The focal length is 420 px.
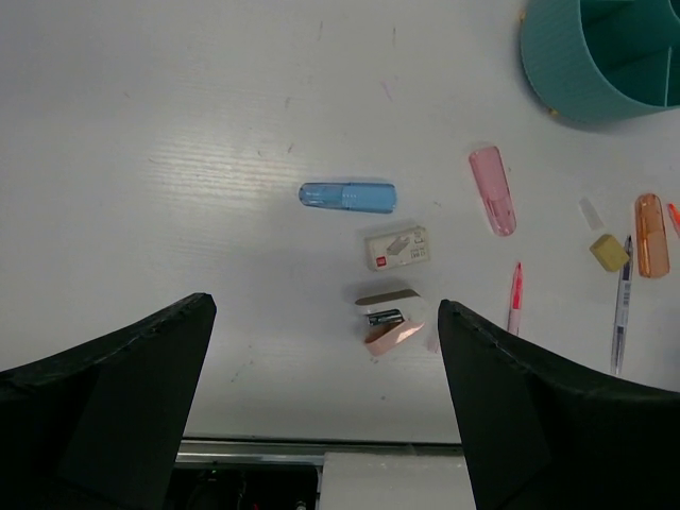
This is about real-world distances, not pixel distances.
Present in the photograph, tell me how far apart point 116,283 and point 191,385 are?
275 mm

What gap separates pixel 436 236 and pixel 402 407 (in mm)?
173

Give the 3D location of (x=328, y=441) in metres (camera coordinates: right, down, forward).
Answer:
(-0.011, 0.181, 0.411)

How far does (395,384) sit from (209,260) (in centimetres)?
21.3

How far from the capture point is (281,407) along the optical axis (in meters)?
0.40

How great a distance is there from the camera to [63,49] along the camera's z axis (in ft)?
1.09

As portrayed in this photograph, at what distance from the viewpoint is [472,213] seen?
395mm

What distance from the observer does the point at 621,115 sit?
1.084ft

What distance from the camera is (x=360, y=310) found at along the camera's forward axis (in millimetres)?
374

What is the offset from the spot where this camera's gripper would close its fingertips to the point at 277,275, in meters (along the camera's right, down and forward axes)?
(-0.050, -0.001, 0.230)

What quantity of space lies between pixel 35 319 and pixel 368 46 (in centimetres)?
37.3

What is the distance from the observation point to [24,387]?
0.07 metres

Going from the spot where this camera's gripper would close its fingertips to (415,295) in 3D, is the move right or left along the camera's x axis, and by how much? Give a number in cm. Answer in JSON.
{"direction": "right", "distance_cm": 7.4}

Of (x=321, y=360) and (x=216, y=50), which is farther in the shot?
(x=321, y=360)

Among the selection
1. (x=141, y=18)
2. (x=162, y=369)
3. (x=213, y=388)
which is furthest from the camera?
(x=213, y=388)

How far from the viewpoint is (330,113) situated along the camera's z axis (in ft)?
1.20

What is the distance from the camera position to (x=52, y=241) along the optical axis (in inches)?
13.79

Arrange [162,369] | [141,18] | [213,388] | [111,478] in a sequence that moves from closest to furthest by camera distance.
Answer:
[111,478]
[162,369]
[141,18]
[213,388]

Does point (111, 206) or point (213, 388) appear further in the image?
point (213, 388)

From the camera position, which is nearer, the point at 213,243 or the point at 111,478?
the point at 111,478

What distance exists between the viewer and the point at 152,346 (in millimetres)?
104

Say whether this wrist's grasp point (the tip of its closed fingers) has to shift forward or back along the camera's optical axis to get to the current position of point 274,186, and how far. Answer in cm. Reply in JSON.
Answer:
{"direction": "forward", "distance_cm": 21.8}

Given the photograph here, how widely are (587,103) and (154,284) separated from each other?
0.39 m

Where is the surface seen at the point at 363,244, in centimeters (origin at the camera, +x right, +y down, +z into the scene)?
(2.2, -1.3, 38.5)

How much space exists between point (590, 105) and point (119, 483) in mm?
388

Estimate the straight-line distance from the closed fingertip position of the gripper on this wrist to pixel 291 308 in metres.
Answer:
0.24

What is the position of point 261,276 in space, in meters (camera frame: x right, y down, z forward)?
(-0.071, 0.016, 0.377)
